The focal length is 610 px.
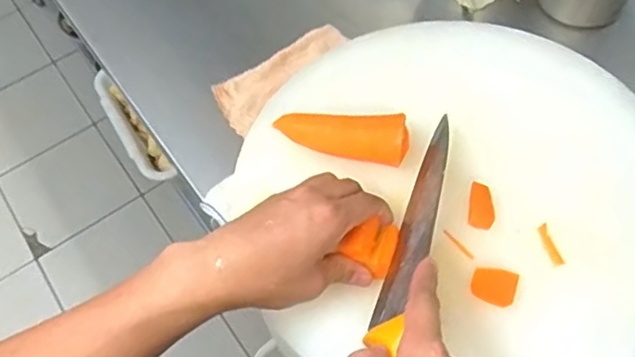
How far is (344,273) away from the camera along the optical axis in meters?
0.43

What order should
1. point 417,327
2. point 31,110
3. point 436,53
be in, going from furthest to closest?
point 31,110, point 436,53, point 417,327

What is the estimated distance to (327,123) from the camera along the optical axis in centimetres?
49.6

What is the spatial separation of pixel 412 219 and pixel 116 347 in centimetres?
21.8

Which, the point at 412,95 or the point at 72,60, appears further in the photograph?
the point at 72,60

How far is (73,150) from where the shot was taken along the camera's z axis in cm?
173.7

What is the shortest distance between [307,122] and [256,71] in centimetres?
21.9

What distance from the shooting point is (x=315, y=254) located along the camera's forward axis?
39.6 centimetres

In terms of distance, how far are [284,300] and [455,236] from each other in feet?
0.50

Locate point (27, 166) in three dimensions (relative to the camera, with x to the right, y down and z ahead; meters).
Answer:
(-0.809, -0.033, 1.728)

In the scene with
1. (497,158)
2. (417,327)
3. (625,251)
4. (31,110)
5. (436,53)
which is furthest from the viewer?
(31,110)

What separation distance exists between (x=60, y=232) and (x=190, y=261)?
136.8cm

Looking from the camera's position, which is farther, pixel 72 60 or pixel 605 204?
pixel 72 60

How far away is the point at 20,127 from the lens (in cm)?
180.4

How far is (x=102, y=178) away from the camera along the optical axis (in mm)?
1656

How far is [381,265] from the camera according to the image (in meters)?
0.44

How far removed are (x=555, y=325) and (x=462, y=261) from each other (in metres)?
0.08

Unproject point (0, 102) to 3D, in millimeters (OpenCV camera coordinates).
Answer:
(-949, -226, 1859)

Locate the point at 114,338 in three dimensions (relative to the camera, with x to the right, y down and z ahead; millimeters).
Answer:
(-116, 91, 350)

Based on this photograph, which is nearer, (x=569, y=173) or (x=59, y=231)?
(x=569, y=173)

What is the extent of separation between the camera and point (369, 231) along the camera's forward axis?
0.44m

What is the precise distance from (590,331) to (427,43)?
0.927 ft

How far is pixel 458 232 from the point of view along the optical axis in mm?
474
